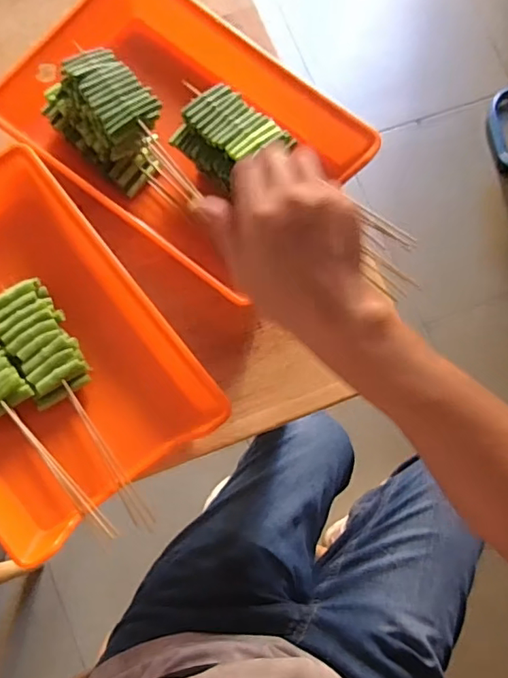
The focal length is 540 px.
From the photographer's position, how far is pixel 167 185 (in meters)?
0.52

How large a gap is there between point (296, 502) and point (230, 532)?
0.288 ft

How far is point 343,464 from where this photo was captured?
0.69 meters

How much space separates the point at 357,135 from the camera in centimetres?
52.9

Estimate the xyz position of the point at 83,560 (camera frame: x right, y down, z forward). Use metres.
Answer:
(-0.343, 0.450, 1.008)

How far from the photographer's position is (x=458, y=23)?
140.5cm

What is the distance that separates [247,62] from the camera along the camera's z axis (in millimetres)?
554

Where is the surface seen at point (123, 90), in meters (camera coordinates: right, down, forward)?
(-0.109, -0.192, 0.486)

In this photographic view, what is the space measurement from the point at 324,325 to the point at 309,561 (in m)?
0.38

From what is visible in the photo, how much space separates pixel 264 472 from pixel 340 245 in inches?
14.44

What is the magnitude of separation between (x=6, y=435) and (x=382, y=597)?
43.4 cm

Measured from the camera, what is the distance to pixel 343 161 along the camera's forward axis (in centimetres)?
54.1

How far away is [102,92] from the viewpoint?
483 millimetres

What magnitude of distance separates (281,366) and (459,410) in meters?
0.17

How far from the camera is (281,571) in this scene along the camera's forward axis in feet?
1.93

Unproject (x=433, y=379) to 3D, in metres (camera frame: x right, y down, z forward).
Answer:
(0.118, 0.032, 0.370)

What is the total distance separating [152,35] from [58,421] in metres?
0.37

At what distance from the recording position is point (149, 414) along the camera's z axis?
1.485ft
